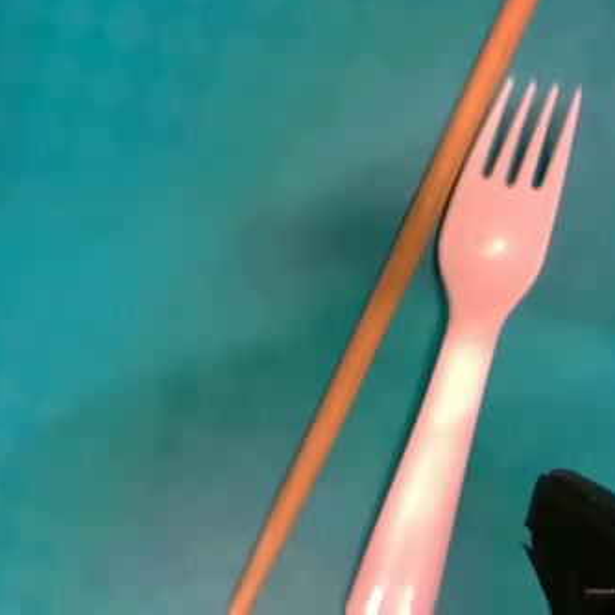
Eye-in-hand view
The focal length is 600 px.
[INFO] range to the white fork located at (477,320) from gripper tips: 8 centimetres.
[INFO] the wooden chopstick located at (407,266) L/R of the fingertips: Right.
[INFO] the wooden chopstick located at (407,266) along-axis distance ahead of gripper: 7 centimetres.
